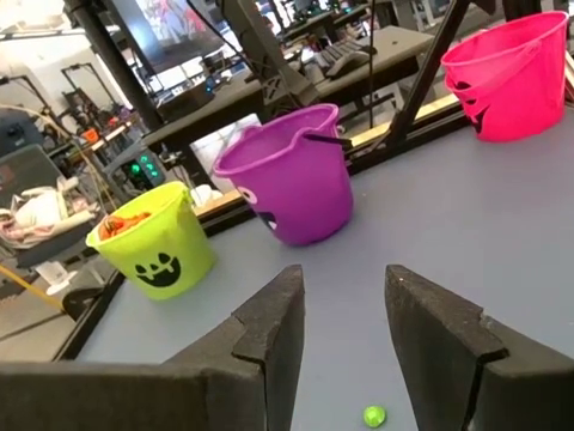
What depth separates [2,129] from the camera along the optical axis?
3753mm

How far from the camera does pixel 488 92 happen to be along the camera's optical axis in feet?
1.475

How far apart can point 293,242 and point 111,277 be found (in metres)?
0.350

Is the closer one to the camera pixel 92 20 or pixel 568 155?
pixel 568 155

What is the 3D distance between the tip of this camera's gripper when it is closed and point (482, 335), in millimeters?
48

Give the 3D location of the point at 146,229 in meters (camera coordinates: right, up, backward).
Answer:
(-0.171, -0.017, -0.487)

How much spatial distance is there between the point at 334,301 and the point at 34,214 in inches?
117.08

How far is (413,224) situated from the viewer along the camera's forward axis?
0.423m

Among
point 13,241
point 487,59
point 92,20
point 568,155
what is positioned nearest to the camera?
point 568,155

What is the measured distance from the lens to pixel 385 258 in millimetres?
397

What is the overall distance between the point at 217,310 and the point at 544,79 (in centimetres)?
46.8

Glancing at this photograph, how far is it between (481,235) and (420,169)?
7.24 inches

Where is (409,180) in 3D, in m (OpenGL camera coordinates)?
(0.165, 0.048, -0.513)

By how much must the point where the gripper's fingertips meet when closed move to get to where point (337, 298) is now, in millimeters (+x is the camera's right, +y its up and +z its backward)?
(33, -62, -270)

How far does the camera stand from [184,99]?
1.031 metres

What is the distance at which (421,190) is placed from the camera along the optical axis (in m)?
0.474

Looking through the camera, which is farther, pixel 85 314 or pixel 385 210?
pixel 85 314

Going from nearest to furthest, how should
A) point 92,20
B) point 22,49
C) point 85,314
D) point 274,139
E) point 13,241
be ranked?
point 274,139, point 85,314, point 92,20, point 13,241, point 22,49

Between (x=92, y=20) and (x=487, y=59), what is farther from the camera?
(x=92, y=20)

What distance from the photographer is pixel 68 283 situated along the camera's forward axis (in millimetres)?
3312

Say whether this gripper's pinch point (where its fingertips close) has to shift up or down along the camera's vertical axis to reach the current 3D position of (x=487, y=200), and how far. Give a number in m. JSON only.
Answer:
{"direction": "up", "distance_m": 0.036}

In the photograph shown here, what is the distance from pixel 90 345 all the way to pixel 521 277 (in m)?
0.522

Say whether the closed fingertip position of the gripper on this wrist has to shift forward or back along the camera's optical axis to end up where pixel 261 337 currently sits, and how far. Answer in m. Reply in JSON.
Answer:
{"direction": "back", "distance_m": 0.042}

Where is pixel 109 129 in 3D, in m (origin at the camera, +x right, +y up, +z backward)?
(-2.061, 0.996, -4.657)

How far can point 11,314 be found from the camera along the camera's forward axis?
3.546 m

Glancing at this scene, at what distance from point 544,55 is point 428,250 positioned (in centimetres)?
26.6

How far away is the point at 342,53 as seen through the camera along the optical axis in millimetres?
1097
